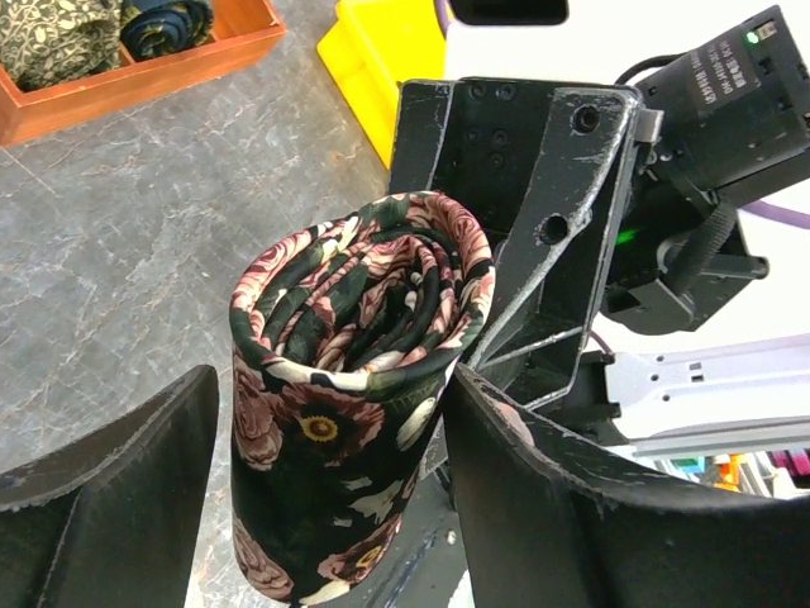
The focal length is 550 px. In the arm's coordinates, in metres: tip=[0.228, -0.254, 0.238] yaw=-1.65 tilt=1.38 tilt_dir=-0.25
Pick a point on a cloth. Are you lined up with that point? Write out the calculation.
Cloth: at (361, 300)
Where the gripper would land if lowered straight down: (327, 373)
Error right in the picture: about -0.001 m
Error up in the picture: about 0.016 m
Picture right, in the arm's axes = (cos(yaw), sin(yaw)) = (cos(-1.65), sin(-1.65)) = (-0.079, -0.997)
Picture up, in the arm's axes = (-sin(yaw), cos(yaw)) = (0.997, -0.079)
Move = error right * picture right + error up * picture up = -0.001 * (-0.079, -0.997) + 0.016 * (0.997, -0.079) = (0.016, 0.000) m
New position = tip + move = (0.228, -0.254) + (0.016, 0.000) = (0.244, -0.254) m
Distance to move = sqrt(0.016^2 + 0.000^2) = 0.016 m
Lined up (within 0.02 m)? 0.016 < 0.02, so yes
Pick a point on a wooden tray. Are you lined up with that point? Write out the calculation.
Wooden tray: at (19, 117)
Where the gripper would land if lowered straight down: (327, 373)
Error right in the picture: about -0.077 m
Error up in the picture: about 0.184 m
Picture right, in the arm's axes = (cos(yaw), sin(yaw)) = (cos(-1.65), sin(-1.65)) = (-0.079, -0.997)
Picture up, in the arm's axes = (-sin(yaw), cos(yaw)) = (0.997, -0.079)
Move = error right * picture right + error up * picture up = -0.077 * (-0.079, -0.997) + 0.184 * (0.997, -0.079) = (0.190, 0.062) m
New position = tip + move = (0.228, -0.254) + (0.190, 0.062) = (0.418, -0.192) m
Distance to move = sqrt(0.190^2 + 0.062^2) = 0.200 m
Lined up (within 0.02 m)? 0.200 >= 0.02, so no
